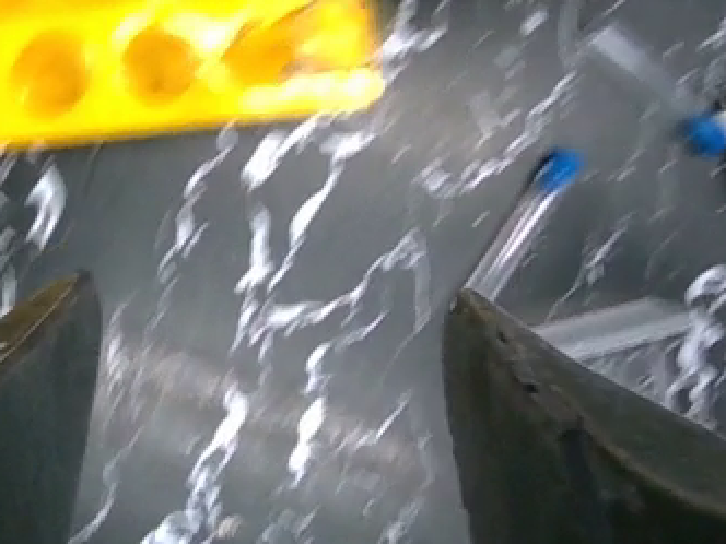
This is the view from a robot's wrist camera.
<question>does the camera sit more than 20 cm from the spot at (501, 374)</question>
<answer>no</answer>
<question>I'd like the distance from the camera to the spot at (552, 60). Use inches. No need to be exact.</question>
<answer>Somewhere near 16 in.</answer>
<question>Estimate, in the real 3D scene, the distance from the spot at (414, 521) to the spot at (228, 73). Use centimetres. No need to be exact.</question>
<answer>About 23 cm, straight-line.</answer>
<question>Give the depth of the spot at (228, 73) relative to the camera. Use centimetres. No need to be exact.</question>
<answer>Close to 28 cm.</answer>
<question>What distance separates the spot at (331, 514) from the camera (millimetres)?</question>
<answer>Its depth is about 412 mm.</answer>
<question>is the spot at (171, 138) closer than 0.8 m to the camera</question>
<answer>yes</answer>
